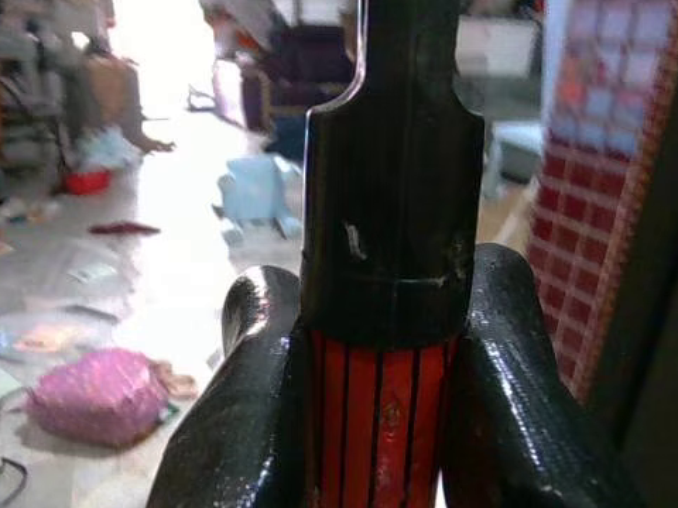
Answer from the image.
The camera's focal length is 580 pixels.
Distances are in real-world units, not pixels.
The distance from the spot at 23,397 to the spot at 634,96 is 139 cm.
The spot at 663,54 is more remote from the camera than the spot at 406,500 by 61 cm.
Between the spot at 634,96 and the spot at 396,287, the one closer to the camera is the spot at 396,287.
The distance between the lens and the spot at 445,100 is 7 cm.
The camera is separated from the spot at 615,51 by 75 cm.
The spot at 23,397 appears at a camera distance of 134 cm.
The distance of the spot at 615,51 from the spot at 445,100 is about 80 cm.
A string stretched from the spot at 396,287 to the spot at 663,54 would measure 77 cm.
